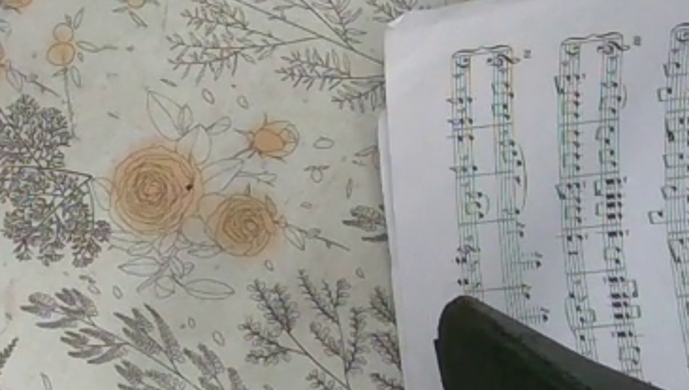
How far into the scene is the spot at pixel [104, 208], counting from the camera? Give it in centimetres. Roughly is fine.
About 34 cm.

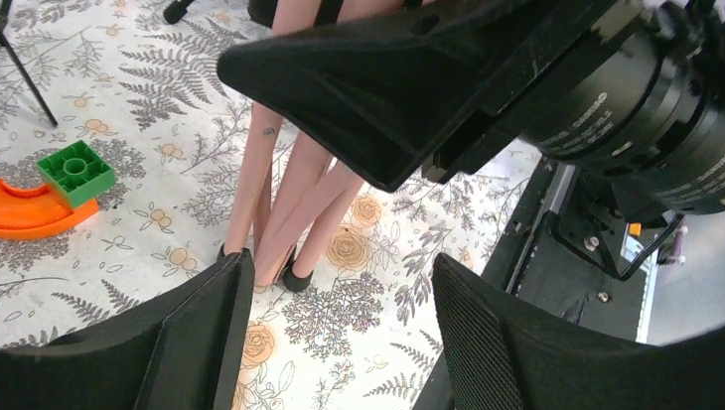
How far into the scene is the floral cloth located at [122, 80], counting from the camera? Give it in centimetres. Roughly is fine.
About 36 cm.

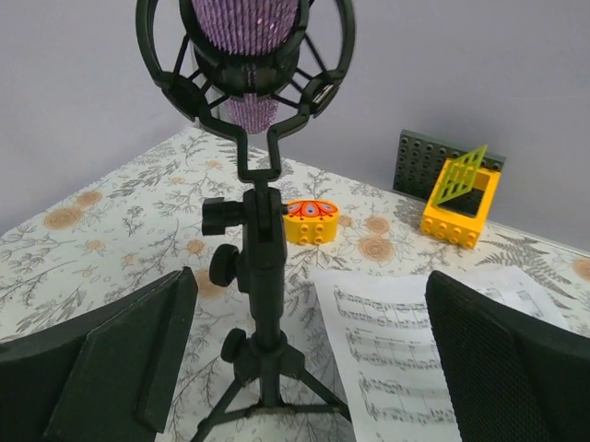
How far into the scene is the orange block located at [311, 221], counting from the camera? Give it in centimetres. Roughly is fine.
About 42 cm.

